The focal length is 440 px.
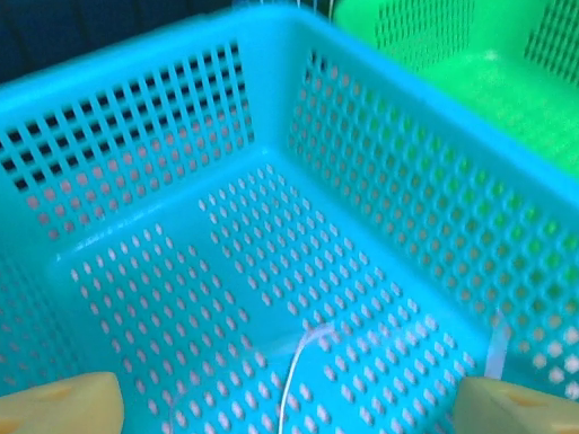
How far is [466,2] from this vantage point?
0.412 m

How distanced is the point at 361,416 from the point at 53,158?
23.2 centimetres

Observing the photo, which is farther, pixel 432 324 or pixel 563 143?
pixel 563 143

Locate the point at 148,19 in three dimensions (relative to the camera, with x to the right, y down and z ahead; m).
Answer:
(-0.096, -0.134, 0.301)

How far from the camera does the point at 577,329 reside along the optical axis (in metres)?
0.221

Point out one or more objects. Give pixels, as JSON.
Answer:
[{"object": "white cable", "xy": [281, 417]}]

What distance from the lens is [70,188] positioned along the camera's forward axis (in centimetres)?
27.7

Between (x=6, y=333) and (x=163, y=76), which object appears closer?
(x=6, y=333)

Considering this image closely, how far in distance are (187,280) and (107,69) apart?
0.136 metres

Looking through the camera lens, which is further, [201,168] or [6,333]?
[201,168]

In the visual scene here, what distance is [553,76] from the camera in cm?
42.6

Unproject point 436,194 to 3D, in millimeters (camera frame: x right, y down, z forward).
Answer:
(86, -13, 259)

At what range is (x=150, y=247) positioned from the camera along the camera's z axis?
29.8cm

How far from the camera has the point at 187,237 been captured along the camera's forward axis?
0.305m

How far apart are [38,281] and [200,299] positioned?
0.099m

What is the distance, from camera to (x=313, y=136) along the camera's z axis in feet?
1.063

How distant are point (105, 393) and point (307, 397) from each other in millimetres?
176

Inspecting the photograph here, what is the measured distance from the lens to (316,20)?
0.961 ft
